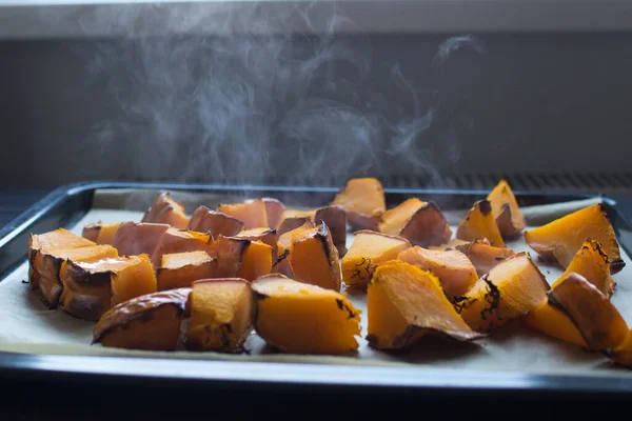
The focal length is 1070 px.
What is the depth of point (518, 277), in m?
0.571
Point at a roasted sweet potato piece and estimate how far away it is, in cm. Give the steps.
Pixel: (410, 307)
Edges: (368, 289), (478, 337)
Apparent size = √((478 − 368)² + (337 − 289)²) = 120 px
Physical size ≈ 6.0 cm
Depth = focal length × physical size / apparent size = 1070 × 6.0 / 120 = 53.5 cm
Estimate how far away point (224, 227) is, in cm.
67.7
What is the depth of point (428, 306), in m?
0.536
